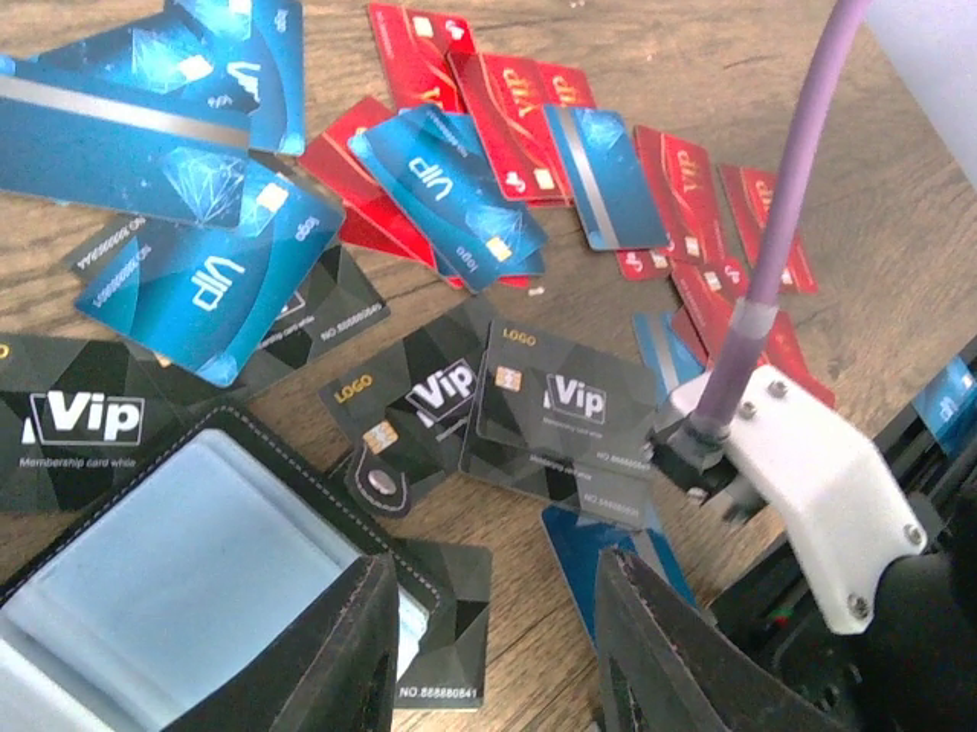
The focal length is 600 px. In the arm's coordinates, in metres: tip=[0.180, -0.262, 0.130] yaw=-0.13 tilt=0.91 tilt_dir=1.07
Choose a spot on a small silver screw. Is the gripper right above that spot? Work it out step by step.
Small silver screw: at (857, 603)
Where the gripper would land: (345, 606)
Gap right in the image ≈ 0.111 m
Gap up in the image ≈ -0.002 m
Image right, in the arm's axes = (cos(yaw), sin(yaw)) = (cos(-0.13), sin(-0.13)) = (0.992, -0.130)
Image up, in the arm's axes = (-sin(yaw), cos(yaw)) = (0.130, 0.992)
Move = gap right × image right + gap up × image up = 0.111 × (0.992, -0.130) + (-0.002) × (0.130, 0.992) = (0.110, -0.016) m
Goal = tip + move = (0.180, -0.262) + (0.110, -0.016) = (0.290, -0.278) m
Distance to move = √(0.110² + (-0.016)²) = 0.111 m
Lined up (within 0.02 m)? 0.111 ≥ 0.02, so no
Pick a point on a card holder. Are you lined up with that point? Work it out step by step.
Card holder: at (147, 606)
Where the gripper would land: (345, 606)
Gap right in the image ≈ -0.056 m
Gap up in the image ≈ 0.000 m
Image right, in the arm's axes = (cos(yaw), sin(yaw)) = (cos(-0.13), sin(-0.13)) = (0.992, -0.130)
Image up, in the arm's axes = (-sin(yaw), cos(yaw)) = (0.130, 0.992)
Move = gap right × image right + gap up × image up = -0.056 × (0.992, -0.130) + 0.000 × (0.130, 0.992) = (-0.056, 0.007) m
Goal = tip + move = (0.180, -0.262) + (-0.056, 0.007) = (0.124, -0.255) m
Distance to move = √((-0.056)² + 0.007²) = 0.056 m
Lined up (within 0.02 m)? 0.056 ≥ 0.02, so no
